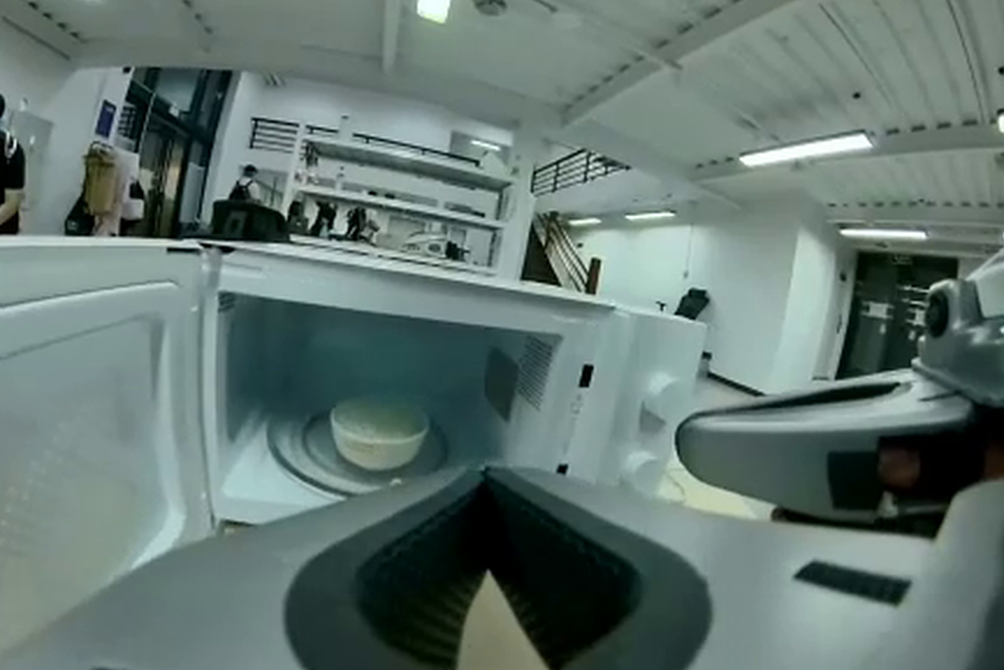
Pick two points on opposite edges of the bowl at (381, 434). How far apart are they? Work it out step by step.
Actual span ~ 9.2 cm
Opposite edges: (332, 433), (427, 433)
Apparent span = 427 - 332 = 95 px
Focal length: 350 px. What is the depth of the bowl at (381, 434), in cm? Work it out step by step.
Distance from the camera = focal length * actual span / apparent span = 350 * 9.2 / 95 = 33.9 cm
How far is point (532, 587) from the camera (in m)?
0.077
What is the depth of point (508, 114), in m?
3.530
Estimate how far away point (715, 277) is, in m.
4.835
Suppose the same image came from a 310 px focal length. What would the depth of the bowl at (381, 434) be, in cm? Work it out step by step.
Distance from the camera = focal length * actual span / apparent span = 310 * 9.2 / 95 = 30.0 cm
